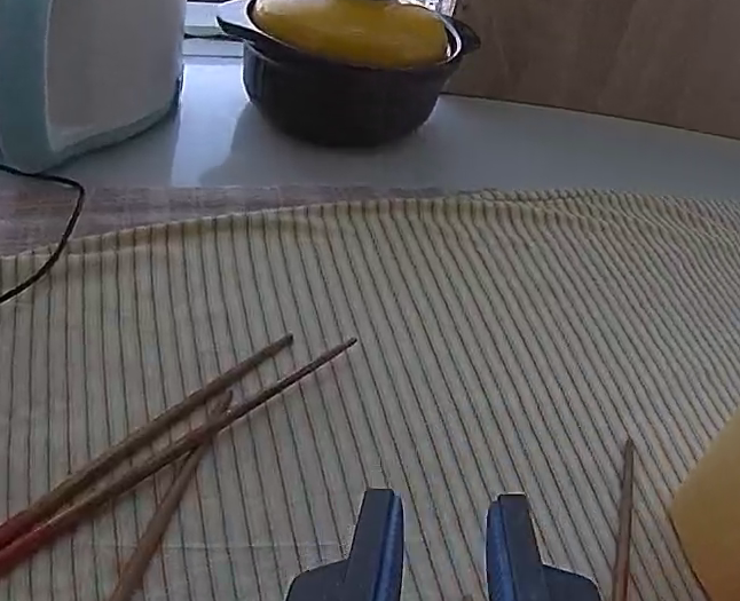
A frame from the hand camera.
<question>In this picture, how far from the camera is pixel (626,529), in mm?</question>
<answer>308</answer>
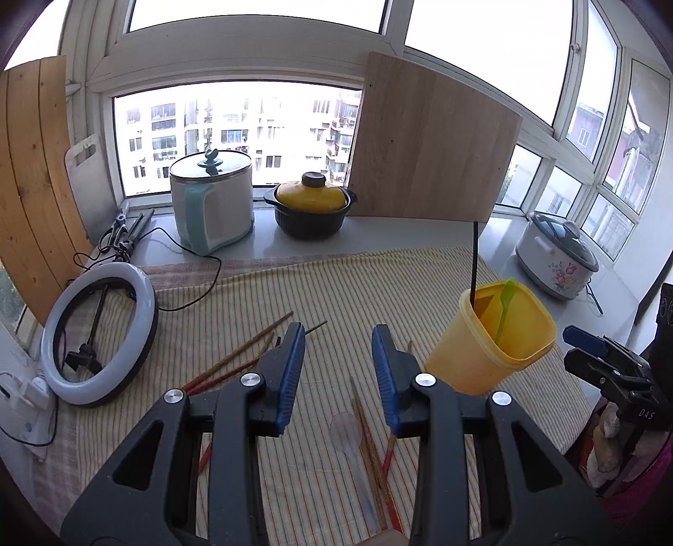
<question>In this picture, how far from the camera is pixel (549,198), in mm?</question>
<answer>1077</answer>
